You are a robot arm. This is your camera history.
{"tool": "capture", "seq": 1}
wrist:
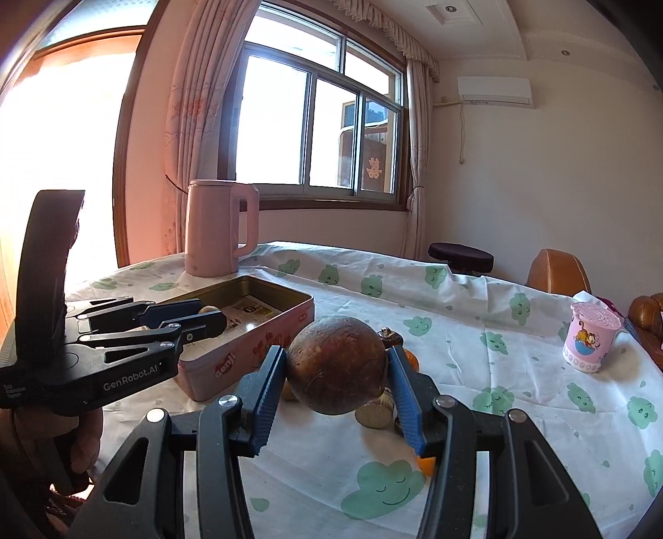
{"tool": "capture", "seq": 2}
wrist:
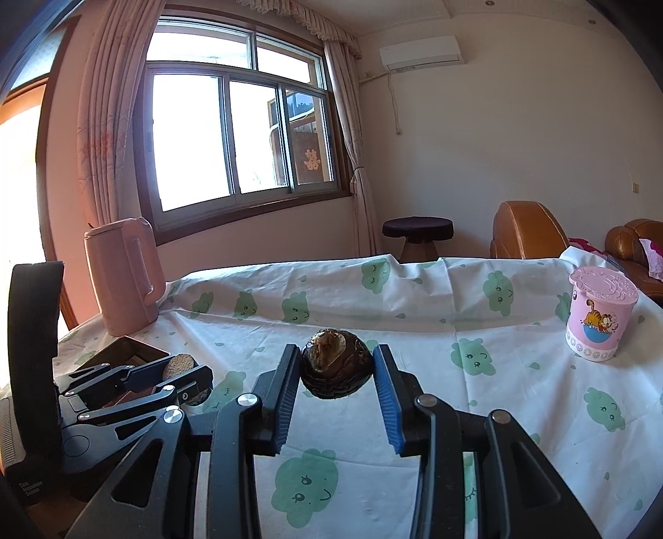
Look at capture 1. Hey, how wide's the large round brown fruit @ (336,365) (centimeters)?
4.7
